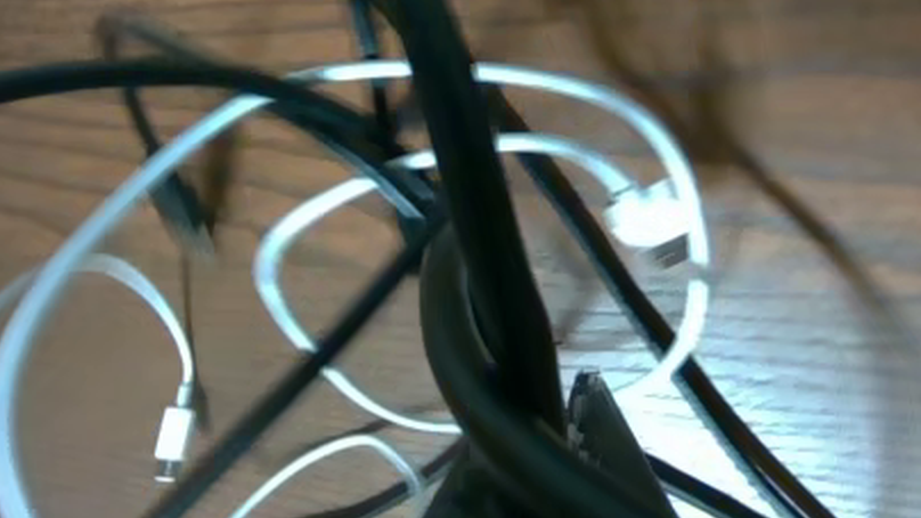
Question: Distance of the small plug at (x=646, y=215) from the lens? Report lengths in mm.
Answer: 197 millimetres

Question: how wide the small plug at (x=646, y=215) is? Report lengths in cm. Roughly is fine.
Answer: 2 centimetres

